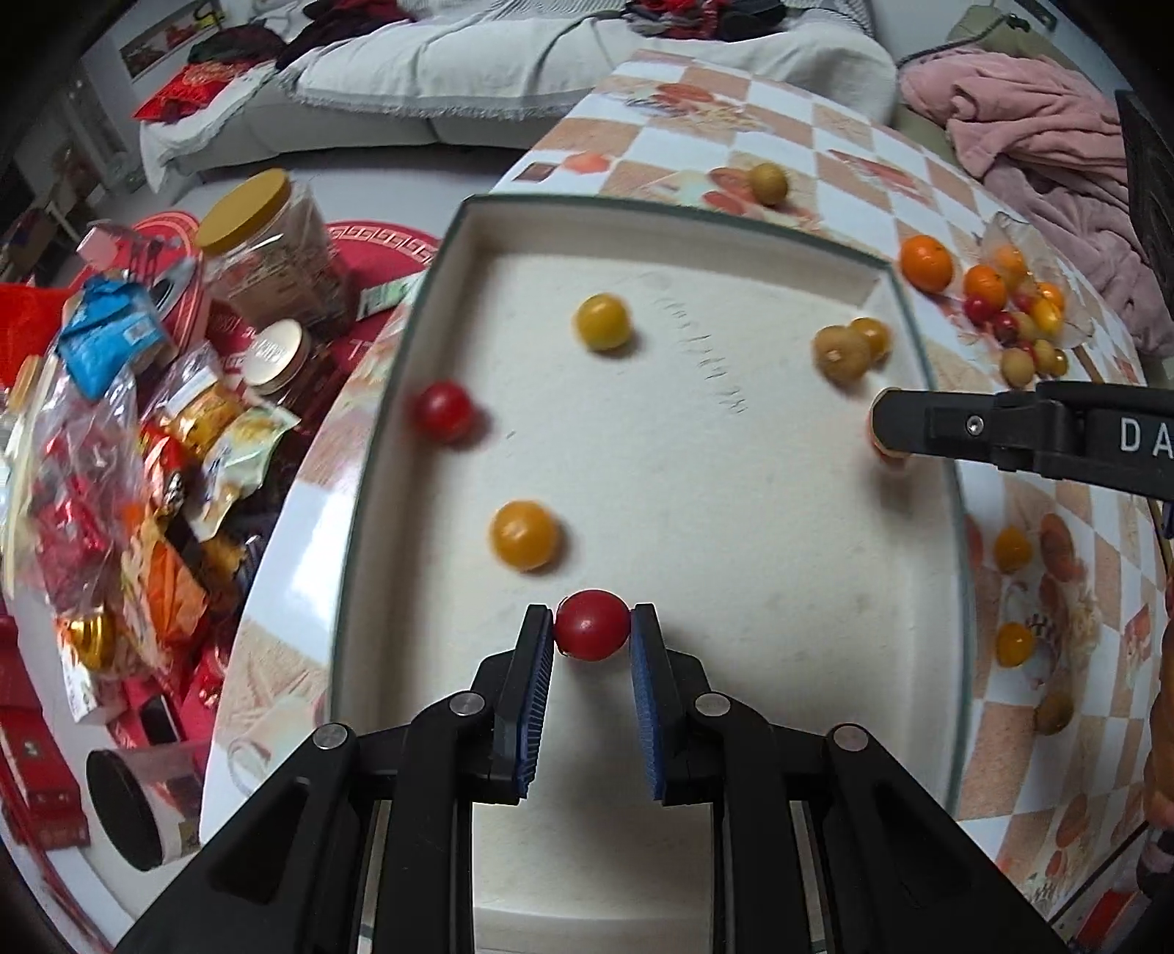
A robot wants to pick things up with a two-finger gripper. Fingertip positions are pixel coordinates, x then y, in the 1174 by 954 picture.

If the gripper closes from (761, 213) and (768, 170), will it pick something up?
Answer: Yes

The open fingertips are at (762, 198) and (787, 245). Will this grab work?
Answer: No

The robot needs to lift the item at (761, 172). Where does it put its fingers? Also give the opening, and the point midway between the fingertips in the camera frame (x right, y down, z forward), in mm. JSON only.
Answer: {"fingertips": [[729, 175], [802, 206]], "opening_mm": 50, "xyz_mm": [109, -194, 218]}

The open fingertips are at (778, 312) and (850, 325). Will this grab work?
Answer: No

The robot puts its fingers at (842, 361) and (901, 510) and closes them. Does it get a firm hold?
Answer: No

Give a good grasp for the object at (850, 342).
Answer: [[790, 329], [869, 404]]

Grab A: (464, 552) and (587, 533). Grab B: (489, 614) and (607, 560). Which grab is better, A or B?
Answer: A

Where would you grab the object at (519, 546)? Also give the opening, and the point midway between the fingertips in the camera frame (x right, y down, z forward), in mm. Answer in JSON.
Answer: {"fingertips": [[469, 569], [583, 514]], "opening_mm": 42, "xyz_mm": [-22, 13, 148]}

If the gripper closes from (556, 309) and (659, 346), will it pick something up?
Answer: Yes

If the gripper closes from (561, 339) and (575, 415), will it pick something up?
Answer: No

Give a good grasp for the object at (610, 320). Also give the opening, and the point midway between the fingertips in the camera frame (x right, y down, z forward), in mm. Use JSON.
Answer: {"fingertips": [[549, 307], [666, 351]], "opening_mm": 52, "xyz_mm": [6, -71, 176]}

